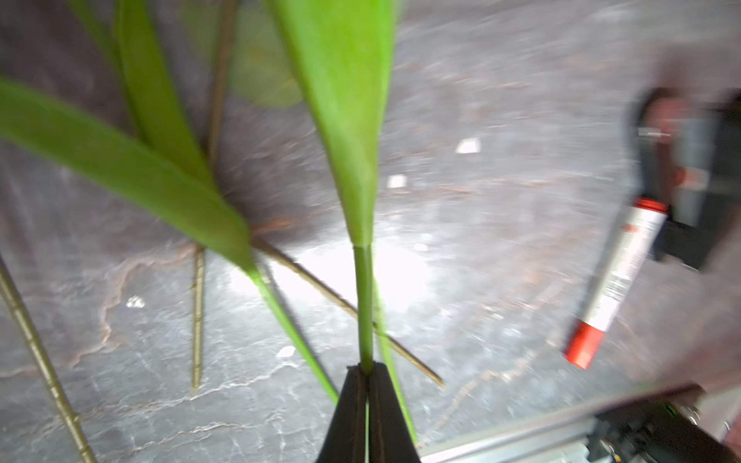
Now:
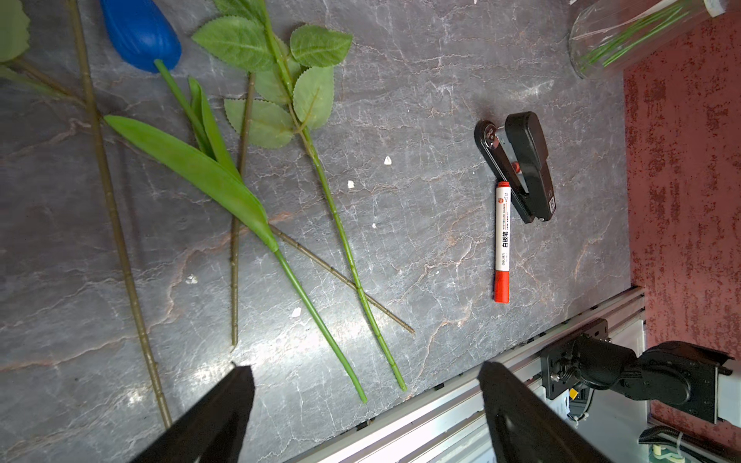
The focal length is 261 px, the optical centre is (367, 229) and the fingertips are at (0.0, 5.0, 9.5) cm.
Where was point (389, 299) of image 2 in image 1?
[419, 344]
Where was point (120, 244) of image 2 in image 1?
[16, 247]
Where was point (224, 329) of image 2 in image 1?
[184, 364]
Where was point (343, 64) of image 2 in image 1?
out of view
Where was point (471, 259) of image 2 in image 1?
[552, 302]
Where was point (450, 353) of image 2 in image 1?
[483, 407]
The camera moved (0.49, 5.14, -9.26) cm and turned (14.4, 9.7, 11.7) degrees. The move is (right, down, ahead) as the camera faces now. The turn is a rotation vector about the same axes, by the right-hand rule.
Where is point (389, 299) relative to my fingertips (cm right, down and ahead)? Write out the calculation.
In image 1: (419, 344)
Lens distortion: small
Without the rotation = (419, 344) rotated by (-14.4, -9.7, -11.7) degrees = (411, 418)
Parallax in y = 418 - 299 = 119 px
Pixels from centre = 418 - 229 = 189 px
Depth = (focal length * move down - pixels from centre * move ahead) / parallax = (261 * 5.14 - 189 * (-9.26)) / 119 = (1341.54 - (-1750.14)) / 119 = 3091.68 / 119 = 26.0 cm
Right of the camera: about 2.2 cm
Down from the camera: about 6.5 cm
From the fingertips = (right, down, depth) - fingertips = (2.2, 6.5, 26.0) - (0.0, 5.0, 9.5) = (2.2, 1.5, 16.5) cm
Is that point where the fingertips would close? no
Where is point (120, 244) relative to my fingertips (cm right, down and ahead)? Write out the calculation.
In image 1: (16, 247)
Lens distortion: small
Without the rotation = (16, 247) rotated by (-14.4, -9.7, -11.7) degrees = (-178, 447)
Parallax in x = -178 - 120 = -298 px
Pixels from centre = -178 - 367 = -545 px
Depth = (focal length * move right - pixels from centre * move ahead) / parallax = (261 * 0.49 - (-545) * (-9.26)) / (-298) = (127.89 - 5046.7) / (-298) = -4918.81 / (-298) = 16.5 cm
Right of the camera = (x - centre x) * depth / focal length = (120 - 367) * 16.5 / 261 = -15.6 cm
Down from the camera = (y - centre y) * depth / focal length = (244 - 229) * 16.5 / 261 = 0.9 cm
From the fingertips = (right, down, depth) - fingertips = (-15.6, 0.9, 16.5) - (0.0, 5.0, 9.5) = (-15.6, -4.1, 7.0) cm
Is that point where the fingertips would close? no
